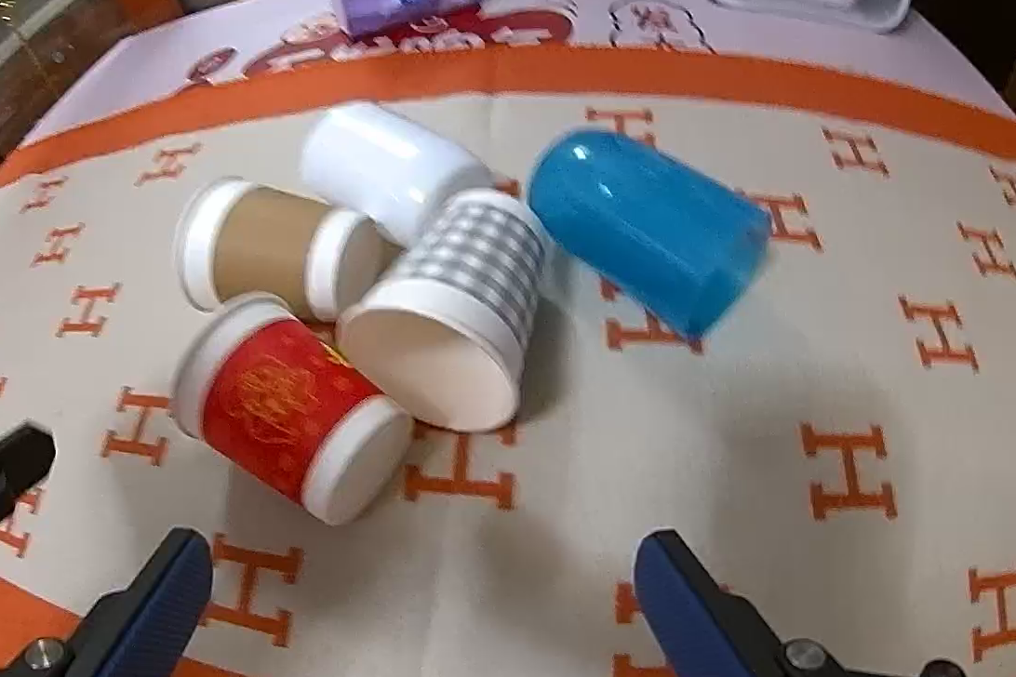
- Which way, leftward or rightward in the camera's view, must the red paper cup located at (263,392) be slid to knock into the blue plastic cup located at (666,232)?
Options: rightward | leftward
- rightward
- If a gradient fades the image to black at its bottom edge, which of the red paper cup located at (263,392) or the brown-sleeved cup located at (247,237) would be dimmed more?
Options: the red paper cup | the brown-sleeved cup
- the red paper cup
- Which side of the red paper cup located at (263,392) would I tap, left or right as seen in the image, to move it farther from the blue plastic cup located at (666,232)?
Options: right | left
- right
- With a gradient filter shading the upper part of the frame, which of the red paper cup located at (263,392) or the blue plastic cup located at (666,232) receives heavier shading?
Options: the blue plastic cup | the red paper cup
- the blue plastic cup
